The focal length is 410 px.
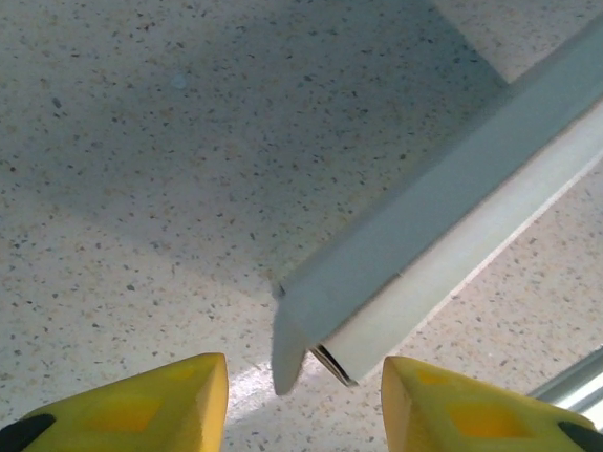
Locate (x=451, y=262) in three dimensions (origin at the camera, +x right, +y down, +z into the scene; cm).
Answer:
(4.5, 1.1, 12.3)

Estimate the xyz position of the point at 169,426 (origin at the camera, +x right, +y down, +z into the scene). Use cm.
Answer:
(-2.0, 3.0, 6.1)

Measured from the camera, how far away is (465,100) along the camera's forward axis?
25.9cm

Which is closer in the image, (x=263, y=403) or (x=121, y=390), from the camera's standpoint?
(x=121, y=390)

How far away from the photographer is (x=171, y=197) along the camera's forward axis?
226 mm

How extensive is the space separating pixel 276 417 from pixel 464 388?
0.200m

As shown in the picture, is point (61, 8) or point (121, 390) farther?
point (61, 8)

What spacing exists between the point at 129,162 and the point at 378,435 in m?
0.226

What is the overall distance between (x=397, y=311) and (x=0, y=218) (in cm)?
20.7

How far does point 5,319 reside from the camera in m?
0.213

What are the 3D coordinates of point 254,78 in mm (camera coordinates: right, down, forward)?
(-27, -84, 231)

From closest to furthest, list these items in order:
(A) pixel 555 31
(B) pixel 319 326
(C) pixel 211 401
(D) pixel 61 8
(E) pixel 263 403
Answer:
(C) pixel 211 401
(B) pixel 319 326
(D) pixel 61 8
(E) pixel 263 403
(A) pixel 555 31

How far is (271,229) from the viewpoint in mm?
239

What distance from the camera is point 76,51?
0.211 m

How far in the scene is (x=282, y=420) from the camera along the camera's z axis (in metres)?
0.248

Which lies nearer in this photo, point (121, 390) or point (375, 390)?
point (121, 390)

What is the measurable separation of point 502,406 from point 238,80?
20.8 centimetres

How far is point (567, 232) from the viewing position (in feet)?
0.923

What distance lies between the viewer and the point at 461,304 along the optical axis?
26.8cm

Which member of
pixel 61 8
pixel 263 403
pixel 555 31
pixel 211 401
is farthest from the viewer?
pixel 555 31

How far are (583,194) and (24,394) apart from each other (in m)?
0.369

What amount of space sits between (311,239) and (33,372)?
6.67 inches

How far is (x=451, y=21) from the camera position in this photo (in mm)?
253
